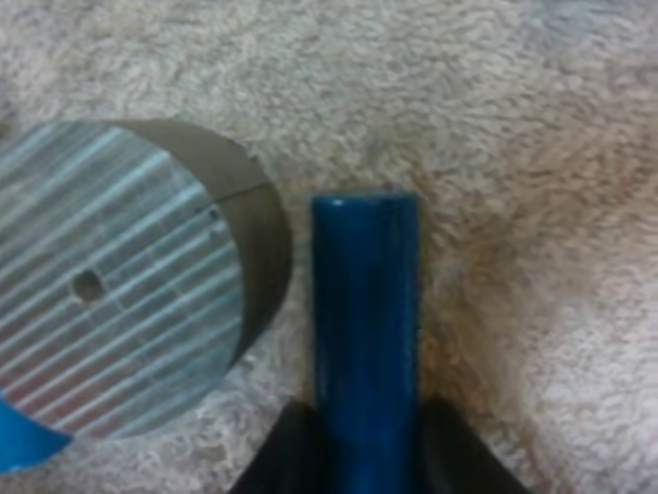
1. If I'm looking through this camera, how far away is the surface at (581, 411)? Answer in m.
0.115
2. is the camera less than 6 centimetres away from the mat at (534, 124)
No.
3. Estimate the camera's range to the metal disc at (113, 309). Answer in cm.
9.4
